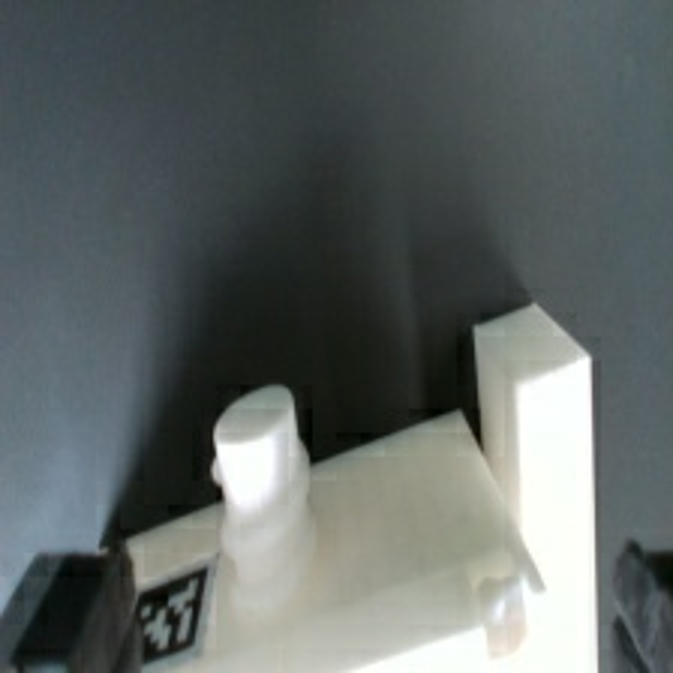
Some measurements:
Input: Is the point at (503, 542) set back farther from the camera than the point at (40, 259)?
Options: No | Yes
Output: No
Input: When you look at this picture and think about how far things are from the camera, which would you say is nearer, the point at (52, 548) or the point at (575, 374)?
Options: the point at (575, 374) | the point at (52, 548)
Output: the point at (575, 374)
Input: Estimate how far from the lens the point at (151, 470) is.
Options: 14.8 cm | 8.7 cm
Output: 14.8 cm
